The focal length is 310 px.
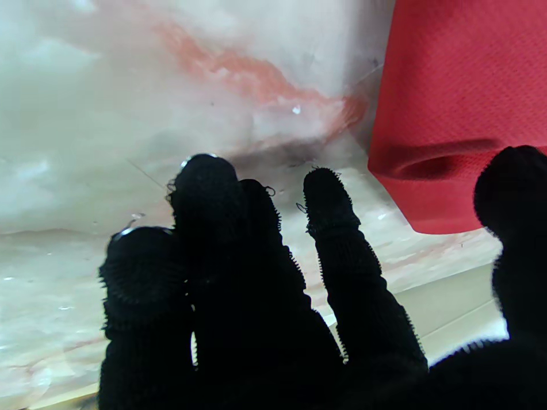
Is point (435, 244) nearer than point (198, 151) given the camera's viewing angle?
No

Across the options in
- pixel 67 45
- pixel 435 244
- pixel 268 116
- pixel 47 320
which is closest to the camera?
pixel 67 45

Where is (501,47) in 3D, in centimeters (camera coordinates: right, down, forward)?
(6.4, -4.5, 8.3)

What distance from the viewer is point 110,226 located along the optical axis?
0.142m

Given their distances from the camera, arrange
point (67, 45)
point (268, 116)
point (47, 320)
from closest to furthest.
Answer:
point (67, 45) < point (268, 116) < point (47, 320)

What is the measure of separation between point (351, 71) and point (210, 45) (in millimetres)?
46

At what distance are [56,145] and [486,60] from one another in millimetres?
131

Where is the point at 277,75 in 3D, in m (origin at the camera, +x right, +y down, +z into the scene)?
(0.002, -0.040, 0.098)

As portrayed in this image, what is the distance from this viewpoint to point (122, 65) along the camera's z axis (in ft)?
0.282

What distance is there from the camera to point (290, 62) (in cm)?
9.5

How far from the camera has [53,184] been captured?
115 mm

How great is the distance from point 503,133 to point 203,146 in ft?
0.360

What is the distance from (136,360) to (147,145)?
66mm

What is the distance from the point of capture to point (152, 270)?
77 mm

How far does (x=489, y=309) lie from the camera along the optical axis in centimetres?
41.2

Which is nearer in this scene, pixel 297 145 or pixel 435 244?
pixel 297 145

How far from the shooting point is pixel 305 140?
126 mm

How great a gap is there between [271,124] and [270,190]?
4.0 centimetres

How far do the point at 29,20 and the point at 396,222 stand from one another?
8.27 inches

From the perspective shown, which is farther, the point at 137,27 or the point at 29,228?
the point at 29,228

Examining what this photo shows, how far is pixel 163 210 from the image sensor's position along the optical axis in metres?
0.142

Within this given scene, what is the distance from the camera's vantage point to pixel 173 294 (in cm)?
8.0

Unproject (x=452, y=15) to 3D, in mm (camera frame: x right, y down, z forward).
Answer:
(45, -48, 75)
